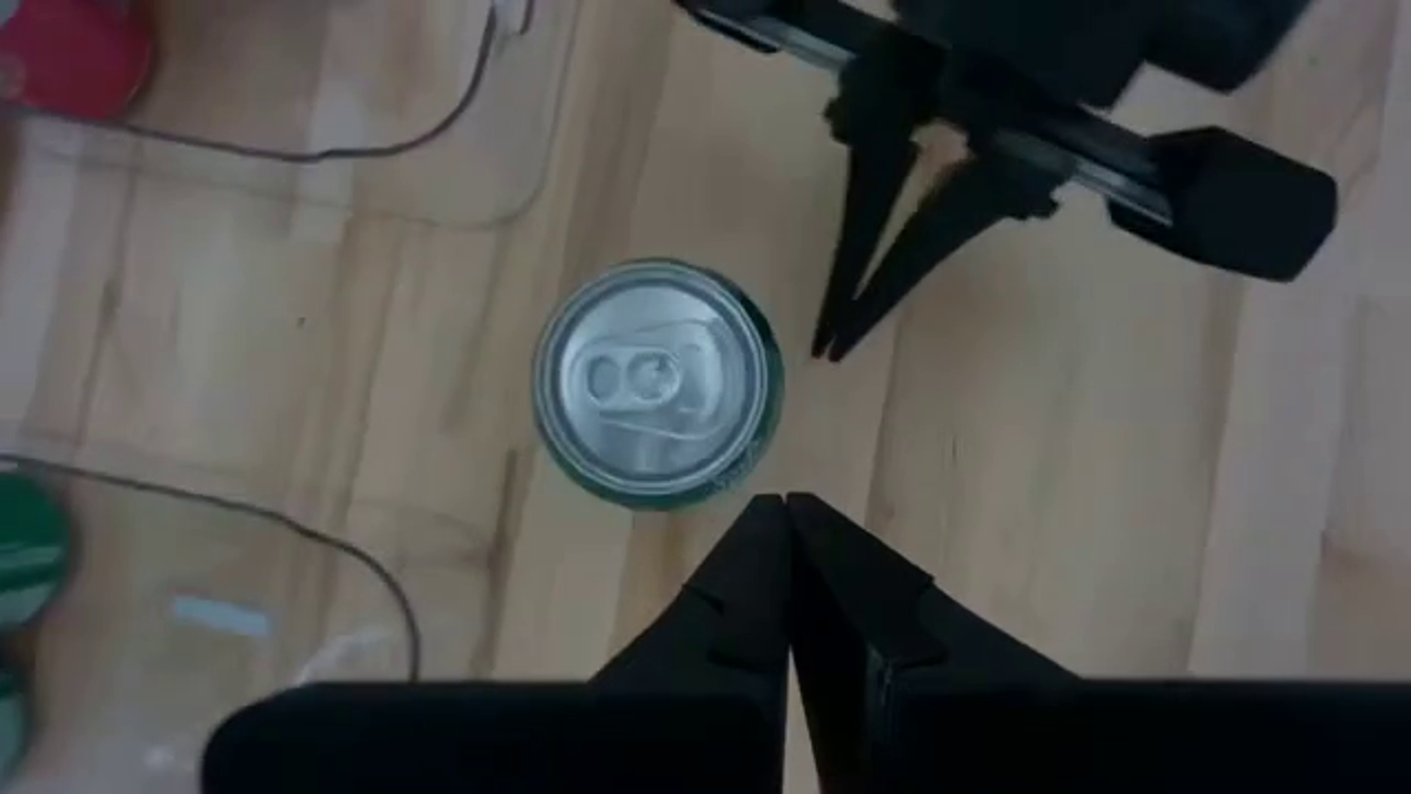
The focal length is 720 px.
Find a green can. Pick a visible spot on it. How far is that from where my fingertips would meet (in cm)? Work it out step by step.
Where the fingertips would meet: pixel (777, 529), depth ≈ 11.0 cm
Green can: pixel (658, 367), depth ≈ 16.8 cm
Forward = object depth − fingertip depth = 16.8 − 11.0 = 5.8 cm
Right of the fingertips ≈ -2.3 cm
Down from the fingertips ≈ -2.8 cm
Total distance = √(forward² + right² + down²) = √(5.8² + (-2.3)² + (-2.8)²) = 6.8 cm
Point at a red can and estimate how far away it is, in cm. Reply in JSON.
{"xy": [76, 43], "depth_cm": 25.7}
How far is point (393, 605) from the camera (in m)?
0.285
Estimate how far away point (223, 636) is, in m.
0.284
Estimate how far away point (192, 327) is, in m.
0.291
